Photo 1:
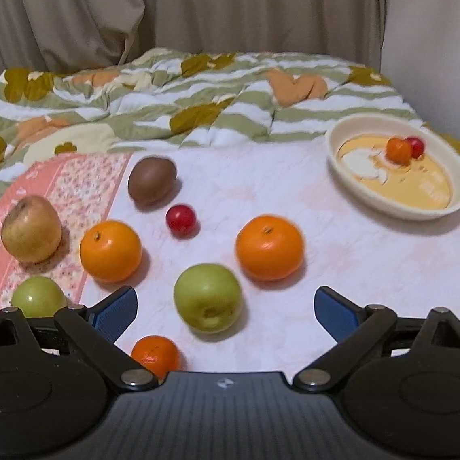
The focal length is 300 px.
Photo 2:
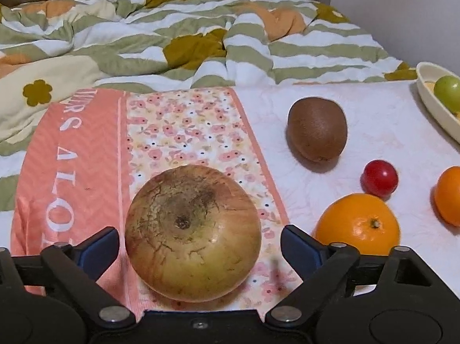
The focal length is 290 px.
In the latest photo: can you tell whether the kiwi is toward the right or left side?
right
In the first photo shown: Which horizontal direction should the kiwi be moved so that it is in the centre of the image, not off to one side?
right
